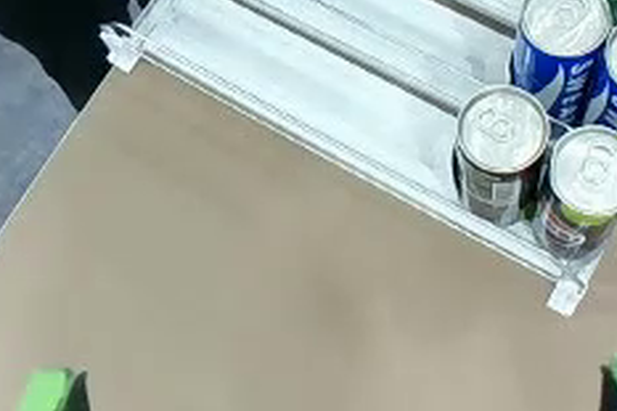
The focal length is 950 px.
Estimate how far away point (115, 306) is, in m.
0.63
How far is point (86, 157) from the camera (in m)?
0.67
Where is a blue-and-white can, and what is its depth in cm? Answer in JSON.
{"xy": [565, 17], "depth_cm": 52.4}
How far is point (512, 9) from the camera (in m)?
0.68
